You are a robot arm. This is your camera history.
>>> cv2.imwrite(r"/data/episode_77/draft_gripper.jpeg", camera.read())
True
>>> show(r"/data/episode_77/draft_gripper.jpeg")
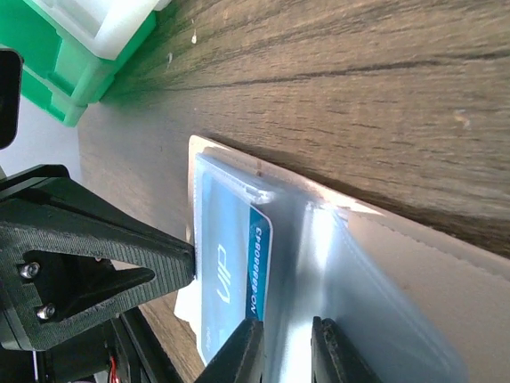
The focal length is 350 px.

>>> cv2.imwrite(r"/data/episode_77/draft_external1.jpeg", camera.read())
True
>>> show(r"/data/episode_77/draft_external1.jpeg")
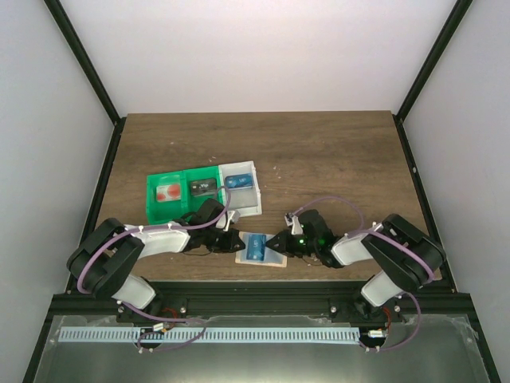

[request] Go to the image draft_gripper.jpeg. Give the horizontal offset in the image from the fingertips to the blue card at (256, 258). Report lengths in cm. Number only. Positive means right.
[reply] -1.0
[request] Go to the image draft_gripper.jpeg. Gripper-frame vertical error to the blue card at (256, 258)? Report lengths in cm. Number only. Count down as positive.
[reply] -1.1
